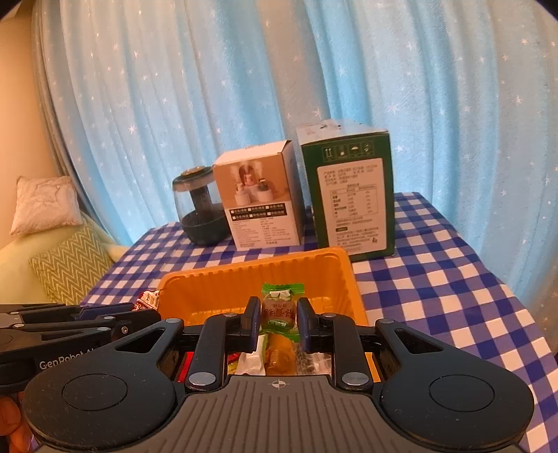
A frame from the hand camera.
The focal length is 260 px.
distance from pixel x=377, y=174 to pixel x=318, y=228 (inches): 4.8
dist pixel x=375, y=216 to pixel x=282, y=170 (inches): 6.9
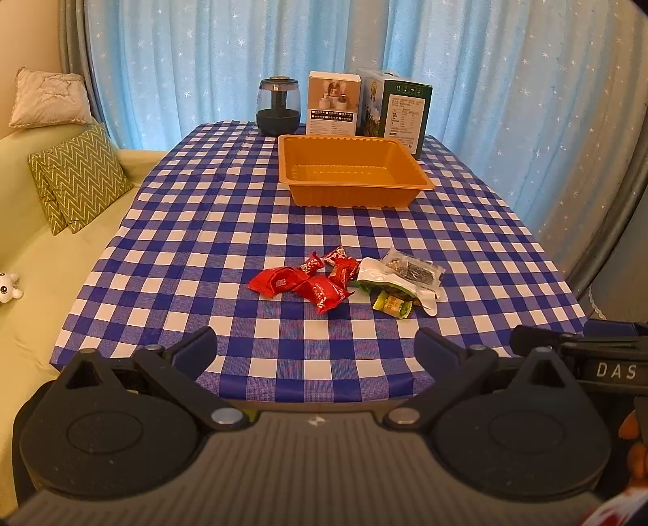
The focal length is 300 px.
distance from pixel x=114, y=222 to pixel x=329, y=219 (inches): 38.7
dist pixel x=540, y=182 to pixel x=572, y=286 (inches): 22.8
